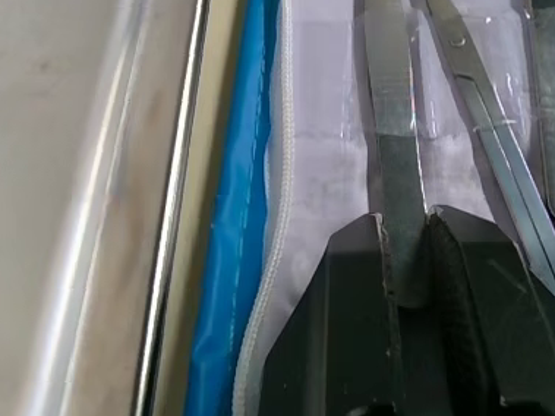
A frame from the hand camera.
For this image, determine the depth of the surface at (331, 322). Roughly is fine. Use a full sentence. Answer: In camera coordinates, the surface at (331, 322) has a depth of 3 in.
Which is the closer of the two, the surface at (88, 170) or the surface at (298, 243)? Use a full sentence. Answer: In this photo, of the surface at (88, 170) and the surface at (298, 243), the one closer to the camera is the surface at (298, 243).
Pick the nearer of the surface at (214, 380) and the surface at (391, 82). Use a full sentence. Answer: In the comparison between the surface at (214, 380) and the surface at (391, 82), the closer to the camera is the surface at (214, 380).
Say how far the surface at (497, 138) is from the surface at (391, 82). Roughly is fine. Use a full sentence. Answer: The surface at (497, 138) and the surface at (391, 82) sit about 1 in from each other.
camera to the surface at (296, 199) distance pls
Roughly is fine. Use a full sentence. Answer: The photo places the surface at (296, 199) at a depth of 4 in.
distance camera the surface at (497, 138)
Roughly is fine. Use a full sentence. Answer: The surface at (497, 138) has a depth from the camera of 4 in.
